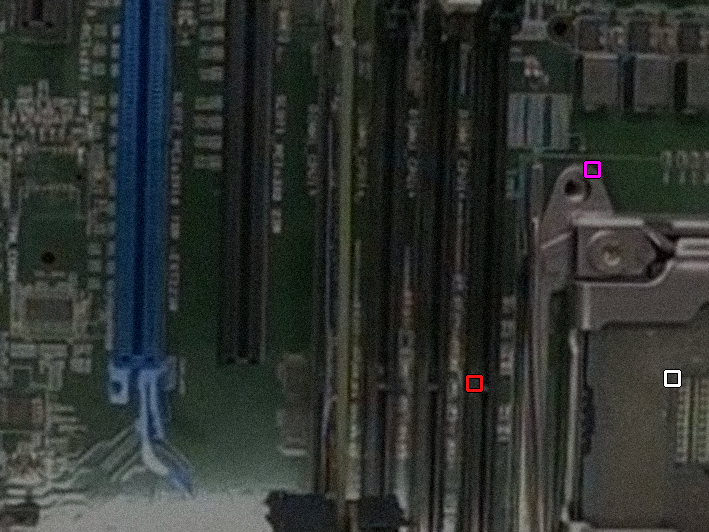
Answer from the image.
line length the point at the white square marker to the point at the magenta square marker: 0.046 metres
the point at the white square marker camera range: 0.221 metres
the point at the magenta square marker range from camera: 0.218 metres
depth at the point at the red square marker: 0.220 metres
